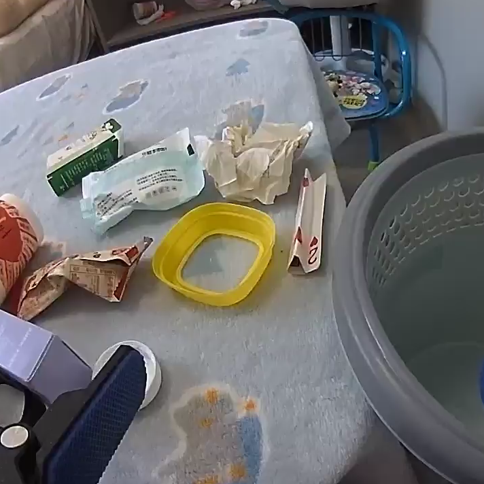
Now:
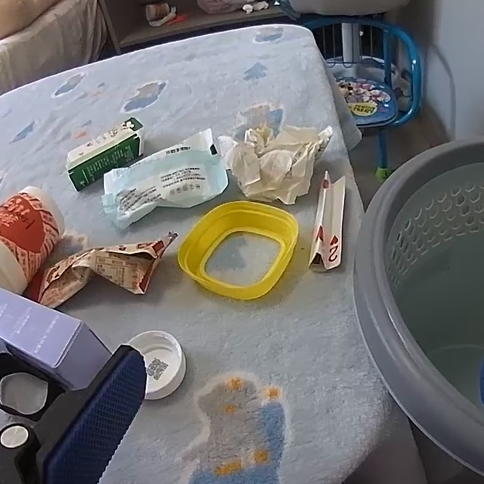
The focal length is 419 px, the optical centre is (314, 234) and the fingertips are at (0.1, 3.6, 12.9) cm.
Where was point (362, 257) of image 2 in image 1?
[341, 259]
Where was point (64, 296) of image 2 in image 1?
[41, 306]
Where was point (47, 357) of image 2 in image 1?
[20, 371]
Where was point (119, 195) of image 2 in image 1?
[97, 199]
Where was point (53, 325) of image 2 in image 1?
[26, 338]
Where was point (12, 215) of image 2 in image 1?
out of view
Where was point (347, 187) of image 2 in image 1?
[329, 184]
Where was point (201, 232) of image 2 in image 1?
[177, 236]
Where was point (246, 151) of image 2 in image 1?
[222, 150]
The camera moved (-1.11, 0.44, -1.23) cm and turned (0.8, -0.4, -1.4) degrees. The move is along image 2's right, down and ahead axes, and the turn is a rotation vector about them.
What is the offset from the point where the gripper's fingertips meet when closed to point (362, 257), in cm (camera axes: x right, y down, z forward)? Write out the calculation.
Match in image 1: (341, 259)
Lens distortion: small
Without the rotation = (341, 259) rotated by (-0.8, 0.4, 1.4) degrees = (343, 266)
Shift in x = 343 - 362 = -19 px
Pixels from centre = 343 - 314 = 29 px
Depth = (focal length * move right - pixels from centre * move ahead) / shift = (419 * (-1.11) - 29 * (-1.23)) / (-19) = (-465.09 - (-35.67)) / (-19) = -429.42 / (-19) = 22.6 cm
Right of the camera = (x - centre x) * depth / focal length = (362 - 314) * 22.6 / 419 = 2.6 cm
Down from the camera = (y - centre y) * depth / focal length = (257 - 234) * 22.6 / 419 = 1.2 cm
From the fingertips = (right, down, depth) - fingertips = (2.6, 1.2, 22.6) - (0.1, 3.6, 12.9) = (2.5, -2.4, 9.7) cm
Between the fingers? no
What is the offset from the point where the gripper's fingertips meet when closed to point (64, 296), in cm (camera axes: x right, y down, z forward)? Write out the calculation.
Match in image 1: (41, 306)
Lens distortion: too large to triangulate
Depth ≈ 24.8 cm
Right of the camera ≈ -17.2 cm
Down from the camera ≈ 4.3 cm
From the fingertips = (right, down, depth) - fingertips = (-17.2, 4.3, 24.8) - (0.1, 3.6, 12.9) = (-17.3, 0.7, 11.9) cm
Between the fingers? no
